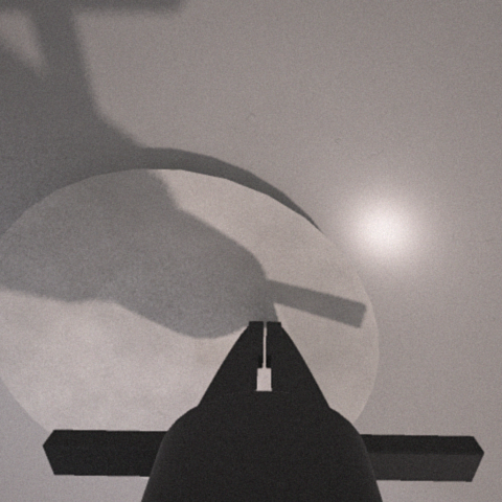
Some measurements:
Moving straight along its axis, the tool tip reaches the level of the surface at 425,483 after 0.007m.
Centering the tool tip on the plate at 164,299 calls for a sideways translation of 0.053m left.
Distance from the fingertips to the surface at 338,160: 0.090m.
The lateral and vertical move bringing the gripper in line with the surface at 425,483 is 0.118m right and 0.143m down.
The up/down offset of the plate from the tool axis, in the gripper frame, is 0.014m up.
